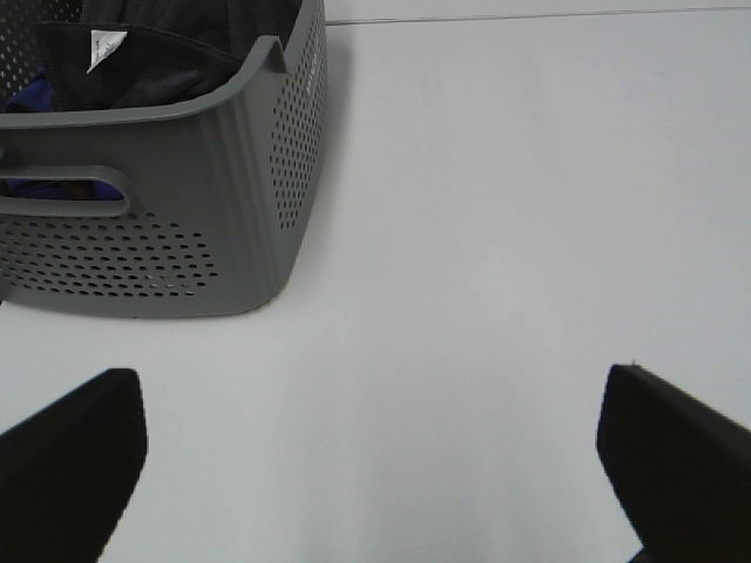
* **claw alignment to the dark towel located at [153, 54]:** left by 160 mm / up by 59 mm
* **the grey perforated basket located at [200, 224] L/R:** left
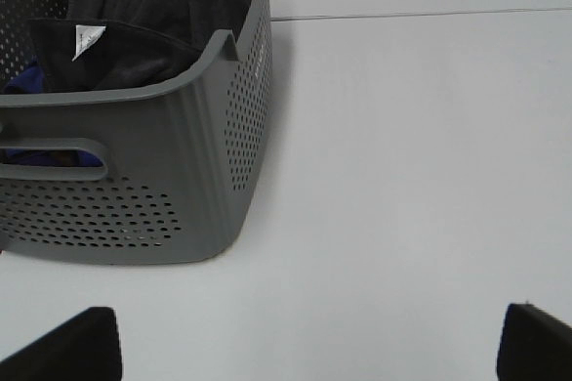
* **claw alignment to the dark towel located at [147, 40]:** left by 141 mm / up by 63 mm
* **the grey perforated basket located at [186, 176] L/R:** left
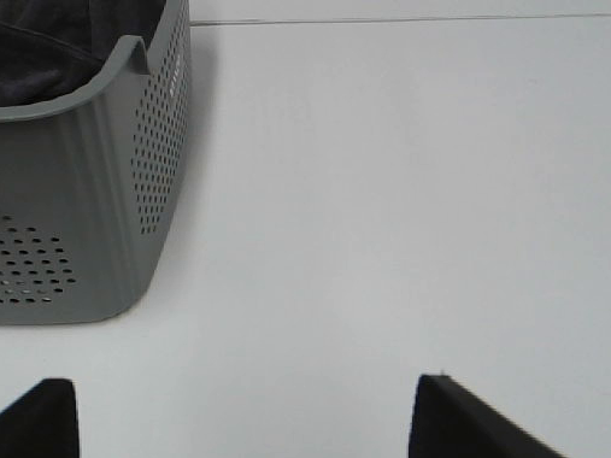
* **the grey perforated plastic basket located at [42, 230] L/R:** left
